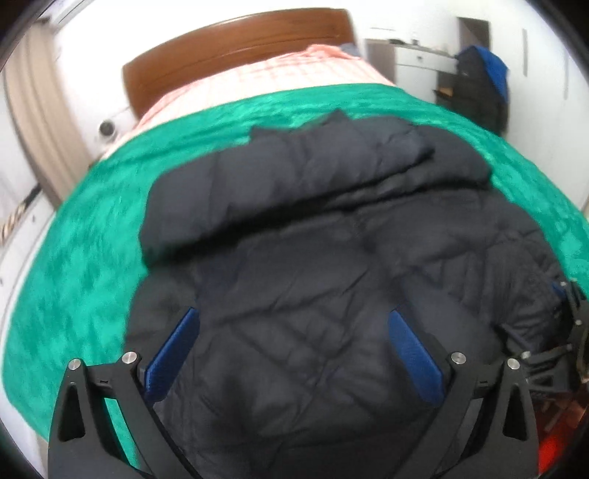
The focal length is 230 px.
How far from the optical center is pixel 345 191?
0.22 m

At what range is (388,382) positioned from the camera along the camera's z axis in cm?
11.3

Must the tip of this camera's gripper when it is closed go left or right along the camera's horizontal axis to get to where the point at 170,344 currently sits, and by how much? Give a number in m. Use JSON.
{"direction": "left", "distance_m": 0.048}

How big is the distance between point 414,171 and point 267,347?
22.2cm

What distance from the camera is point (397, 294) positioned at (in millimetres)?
153

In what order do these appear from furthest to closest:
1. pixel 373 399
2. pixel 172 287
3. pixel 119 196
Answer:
pixel 119 196, pixel 172 287, pixel 373 399

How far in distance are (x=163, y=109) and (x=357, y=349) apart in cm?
157.3

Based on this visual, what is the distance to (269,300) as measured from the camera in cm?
17.1

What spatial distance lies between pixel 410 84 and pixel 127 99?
2072mm

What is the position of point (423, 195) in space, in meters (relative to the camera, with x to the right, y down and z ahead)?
(0.139, -0.052, 0.210)

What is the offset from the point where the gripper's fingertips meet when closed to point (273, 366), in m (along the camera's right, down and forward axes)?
(-0.012, 0.045, 0.004)

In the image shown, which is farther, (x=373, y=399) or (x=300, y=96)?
(x=300, y=96)

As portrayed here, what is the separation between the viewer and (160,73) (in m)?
1.05

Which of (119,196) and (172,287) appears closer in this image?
(172,287)

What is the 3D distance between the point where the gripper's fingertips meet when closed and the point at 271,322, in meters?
0.04

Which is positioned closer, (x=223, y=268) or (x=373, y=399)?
(x=373, y=399)

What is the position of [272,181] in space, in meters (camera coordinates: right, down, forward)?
(-0.019, -0.061, 0.210)

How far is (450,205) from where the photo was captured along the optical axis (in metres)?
0.19

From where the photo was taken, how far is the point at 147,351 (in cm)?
6.6

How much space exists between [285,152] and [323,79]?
1.09m

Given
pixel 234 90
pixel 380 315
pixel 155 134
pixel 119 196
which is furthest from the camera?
pixel 234 90

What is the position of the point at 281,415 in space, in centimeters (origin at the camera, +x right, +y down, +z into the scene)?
(-0.7, 10.5, 11.2)

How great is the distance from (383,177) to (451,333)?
163 mm

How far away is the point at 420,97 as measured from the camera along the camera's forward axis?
1.22 metres

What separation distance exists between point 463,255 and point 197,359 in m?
0.23

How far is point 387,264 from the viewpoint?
17.2 centimetres

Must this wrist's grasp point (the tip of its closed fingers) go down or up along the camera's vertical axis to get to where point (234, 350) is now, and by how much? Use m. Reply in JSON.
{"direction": "down", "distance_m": 0.040}
